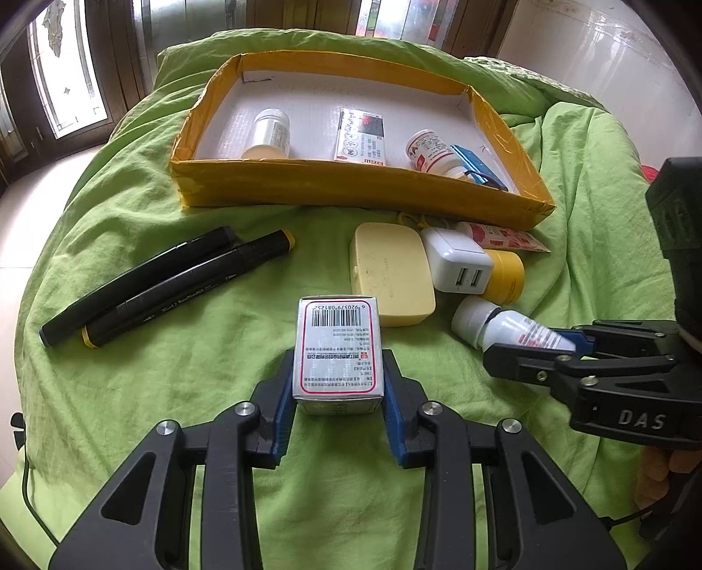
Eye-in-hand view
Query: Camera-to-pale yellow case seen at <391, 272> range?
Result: Maybe 14.8 centimeters.
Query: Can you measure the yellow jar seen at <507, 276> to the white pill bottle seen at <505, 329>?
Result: Close to 4.3 centimeters.
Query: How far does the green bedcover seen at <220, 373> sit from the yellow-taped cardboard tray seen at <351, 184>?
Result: Looks like 13.2 centimeters.
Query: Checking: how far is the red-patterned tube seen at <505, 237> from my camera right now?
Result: Roughly 18.2 centimeters from the viewpoint.
